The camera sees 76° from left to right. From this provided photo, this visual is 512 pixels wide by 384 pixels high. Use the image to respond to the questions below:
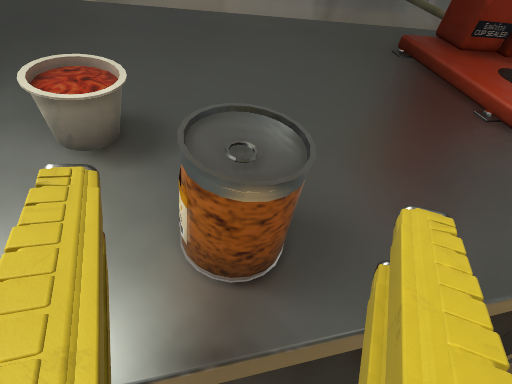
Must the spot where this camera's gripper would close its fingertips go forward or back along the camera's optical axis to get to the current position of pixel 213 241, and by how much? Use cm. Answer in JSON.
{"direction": "forward", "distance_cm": 6.4}

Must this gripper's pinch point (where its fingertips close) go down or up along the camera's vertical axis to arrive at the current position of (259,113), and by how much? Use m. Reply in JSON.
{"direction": "up", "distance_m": 0.071}

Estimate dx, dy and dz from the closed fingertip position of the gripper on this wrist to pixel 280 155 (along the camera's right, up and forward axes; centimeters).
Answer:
(1.8, 3.8, 5.3)

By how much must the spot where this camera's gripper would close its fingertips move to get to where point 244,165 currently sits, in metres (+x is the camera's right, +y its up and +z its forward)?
(-0.003, 0.031, 0.041)

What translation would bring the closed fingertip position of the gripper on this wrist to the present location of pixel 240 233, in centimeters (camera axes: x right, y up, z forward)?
(-0.6, -1.0, 5.4)

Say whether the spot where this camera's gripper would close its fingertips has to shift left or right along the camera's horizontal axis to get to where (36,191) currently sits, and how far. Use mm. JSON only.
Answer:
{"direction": "left", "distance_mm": 67}

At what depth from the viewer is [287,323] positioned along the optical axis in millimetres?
224

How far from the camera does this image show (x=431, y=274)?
0.098m

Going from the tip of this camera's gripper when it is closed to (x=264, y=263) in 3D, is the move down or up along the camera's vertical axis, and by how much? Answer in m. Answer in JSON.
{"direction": "down", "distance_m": 0.035}

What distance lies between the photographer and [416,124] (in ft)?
1.526

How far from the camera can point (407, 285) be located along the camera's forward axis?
0.094m

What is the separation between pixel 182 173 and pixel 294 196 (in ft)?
0.228

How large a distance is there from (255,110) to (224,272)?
0.115 m

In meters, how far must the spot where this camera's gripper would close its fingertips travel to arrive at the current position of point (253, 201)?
0.037

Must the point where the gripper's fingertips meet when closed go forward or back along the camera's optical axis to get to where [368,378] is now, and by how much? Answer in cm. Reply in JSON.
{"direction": "back", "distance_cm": 4.6}

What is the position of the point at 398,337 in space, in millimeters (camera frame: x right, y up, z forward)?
(35, -35, 80)

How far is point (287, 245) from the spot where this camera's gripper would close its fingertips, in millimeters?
133

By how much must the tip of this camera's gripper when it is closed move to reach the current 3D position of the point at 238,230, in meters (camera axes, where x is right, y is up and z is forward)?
(-0.007, -0.008, 0.052)

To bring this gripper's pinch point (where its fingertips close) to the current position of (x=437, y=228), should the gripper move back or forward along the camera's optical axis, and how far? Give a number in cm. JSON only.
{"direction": "back", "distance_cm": 2.4}

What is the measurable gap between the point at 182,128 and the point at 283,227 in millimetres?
90
